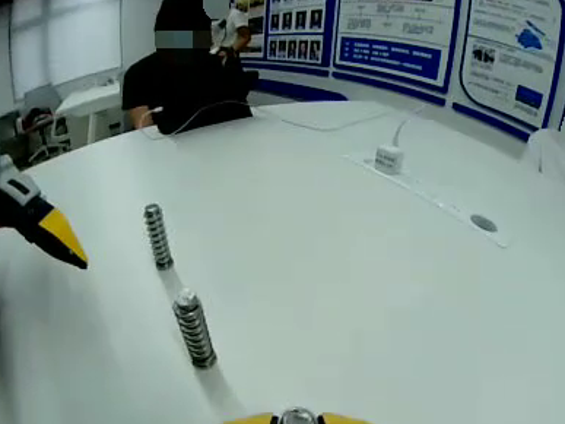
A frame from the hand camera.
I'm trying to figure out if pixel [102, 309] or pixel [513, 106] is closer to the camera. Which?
pixel [102, 309]
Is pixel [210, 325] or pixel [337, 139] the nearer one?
pixel [210, 325]
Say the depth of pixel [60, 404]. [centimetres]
13.0
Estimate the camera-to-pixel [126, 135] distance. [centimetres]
65.1
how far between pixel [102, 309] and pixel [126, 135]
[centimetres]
56.5
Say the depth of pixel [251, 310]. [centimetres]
21.3
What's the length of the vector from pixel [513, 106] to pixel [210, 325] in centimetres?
212.1
